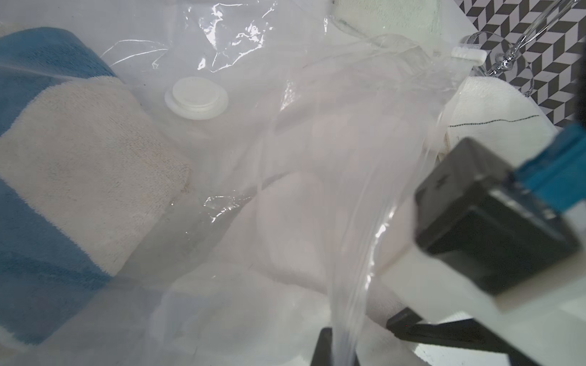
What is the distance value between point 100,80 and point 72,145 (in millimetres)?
51

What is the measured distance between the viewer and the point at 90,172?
16.4 centimetres

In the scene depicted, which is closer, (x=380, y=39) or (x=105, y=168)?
(x=105, y=168)

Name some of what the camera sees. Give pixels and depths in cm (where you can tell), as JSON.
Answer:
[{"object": "striped towel", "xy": [31, 173], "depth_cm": 14.9}, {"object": "clear vacuum bag", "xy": [240, 32]}, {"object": "white valve cap", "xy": [196, 98], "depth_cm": 23.1}]

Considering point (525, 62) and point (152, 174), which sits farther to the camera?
point (525, 62)

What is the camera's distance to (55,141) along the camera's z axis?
0.159 meters

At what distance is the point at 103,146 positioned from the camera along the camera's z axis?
0.171m

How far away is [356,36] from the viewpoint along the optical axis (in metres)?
0.350

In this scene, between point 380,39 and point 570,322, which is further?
point 380,39

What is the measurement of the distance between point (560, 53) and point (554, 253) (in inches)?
24.41

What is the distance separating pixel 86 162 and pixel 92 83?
55mm

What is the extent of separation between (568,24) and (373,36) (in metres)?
0.379

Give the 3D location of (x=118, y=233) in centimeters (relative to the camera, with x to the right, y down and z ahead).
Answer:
(-11.2, 3.1, 16.7)

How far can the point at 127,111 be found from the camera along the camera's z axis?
0.186m

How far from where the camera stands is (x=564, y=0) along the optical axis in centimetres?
39.3

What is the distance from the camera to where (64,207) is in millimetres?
154

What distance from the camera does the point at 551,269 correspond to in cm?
5.6

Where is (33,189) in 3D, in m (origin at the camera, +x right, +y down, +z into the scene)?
(-0.144, 0.004, 0.148)
